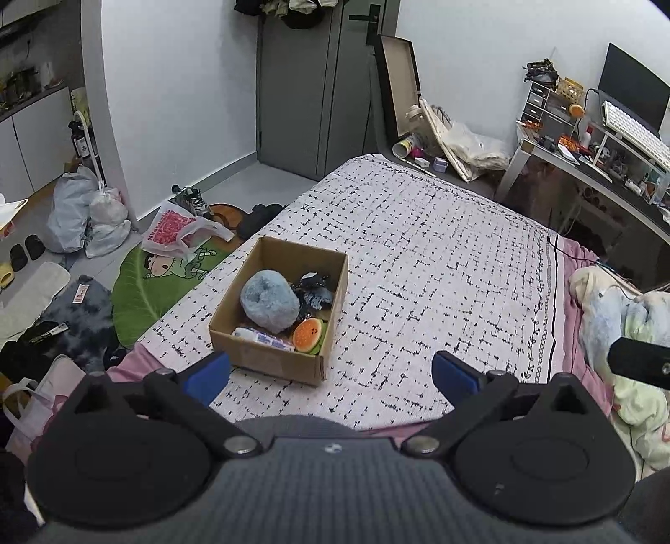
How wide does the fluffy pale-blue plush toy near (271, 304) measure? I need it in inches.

2.9 in

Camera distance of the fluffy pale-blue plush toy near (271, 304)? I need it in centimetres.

42.6 cm

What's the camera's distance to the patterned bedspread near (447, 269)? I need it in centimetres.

60.9 cm

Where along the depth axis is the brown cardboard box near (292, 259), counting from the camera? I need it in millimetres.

526 mm

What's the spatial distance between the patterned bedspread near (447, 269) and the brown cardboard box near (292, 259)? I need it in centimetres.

31.6 cm

